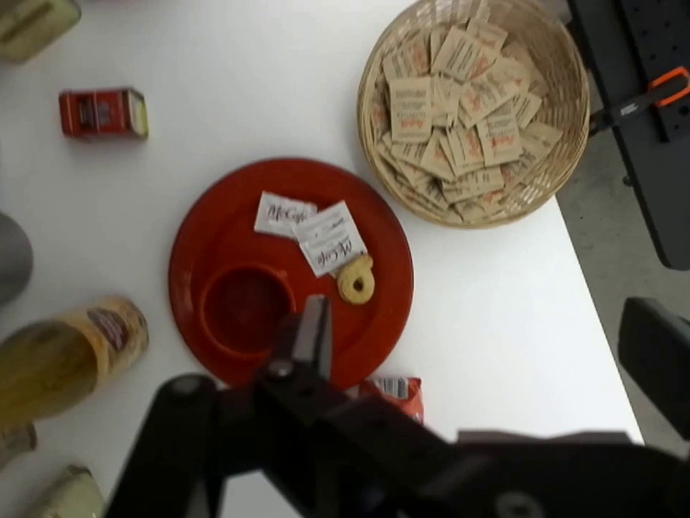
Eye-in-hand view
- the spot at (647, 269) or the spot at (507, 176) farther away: The spot at (647, 269)
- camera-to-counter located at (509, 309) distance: 59.8 centimetres
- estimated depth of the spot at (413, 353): 60.2 centimetres
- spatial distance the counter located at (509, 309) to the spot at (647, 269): 113.9 centimetres
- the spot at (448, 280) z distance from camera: 59.6 centimetres
